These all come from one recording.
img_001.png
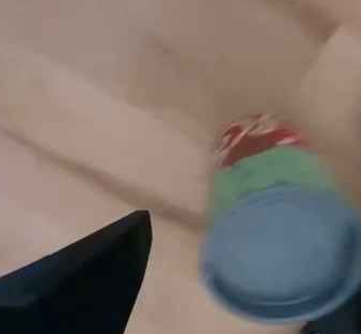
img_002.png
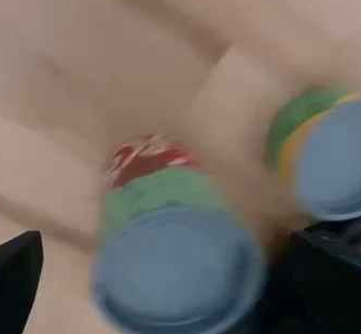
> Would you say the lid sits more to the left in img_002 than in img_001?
yes
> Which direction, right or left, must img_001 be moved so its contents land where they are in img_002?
left
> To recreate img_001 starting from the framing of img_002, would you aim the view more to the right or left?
left
